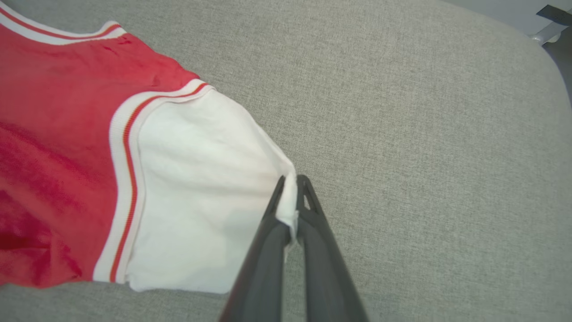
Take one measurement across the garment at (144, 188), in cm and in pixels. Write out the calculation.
True size ≈ 16.7 cm
Opposite edges: (142, 289), (149, 48)
Size in the image = sqrt((149 - 142)^2 + (289 - 48)^2) = 241 px
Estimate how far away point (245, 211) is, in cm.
12.8
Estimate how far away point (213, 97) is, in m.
0.143
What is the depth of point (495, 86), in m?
0.194
